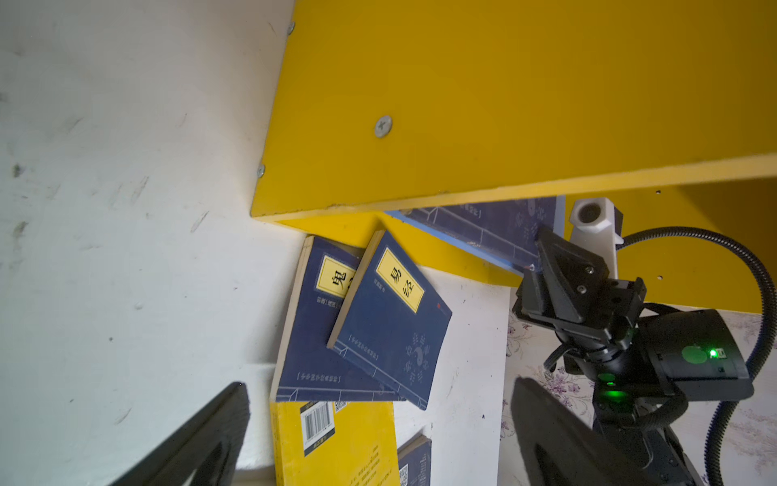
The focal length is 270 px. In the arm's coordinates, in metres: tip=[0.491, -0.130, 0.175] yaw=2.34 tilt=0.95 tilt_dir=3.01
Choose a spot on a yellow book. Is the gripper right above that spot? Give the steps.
Yellow book: pixel (333, 439)
Where the gripper would land: (217, 322)
Error right in the picture ≈ 0.095 m
Error up in the picture ≈ -0.115 m
Picture right, in the arm's axes = (cos(yaw), sin(yaw)) = (cos(2.34), sin(2.34)) = (-0.696, 0.718)
Picture up, in the arm's axes = (-sin(yaw), cos(yaw)) = (-0.718, -0.696)
Move = error right * picture right + error up * picture up = 0.095 * (-0.696, 0.718) + (-0.115) * (-0.718, -0.696) = (0.016, 0.148) m
New position = tip + move = (0.491, -0.130) + (0.016, 0.148) = (0.507, 0.018) m
Length of the move = sqrt(0.016^2 + 0.148^2) = 0.149 m
Lined up (within 0.02 m)? 0.149 >= 0.02, so no
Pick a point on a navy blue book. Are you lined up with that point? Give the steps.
Navy blue book: pixel (389, 329)
Where the gripper would land: (217, 322)
Error right in the picture ≈ 0.167 m
Error up in the picture ≈ -0.032 m
Picture right, in the arm's axes = (cos(yaw), sin(yaw)) = (cos(2.34), sin(2.34)) = (-0.696, 0.718)
Picture up, in the arm's axes = (-sin(yaw), cos(yaw)) = (-0.718, -0.696)
Move = error right * picture right + error up * picture up = 0.167 * (-0.696, 0.718) + (-0.032) * (-0.718, -0.696) = (-0.093, 0.142) m
New position = tip + move = (0.491, -0.130) + (-0.093, 0.142) = (0.398, 0.012) m
Length of the move = sqrt((-0.093)^2 + 0.142^2) = 0.170 m
Lined up (within 0.02 m)? 0.170 >= 0.02, so no
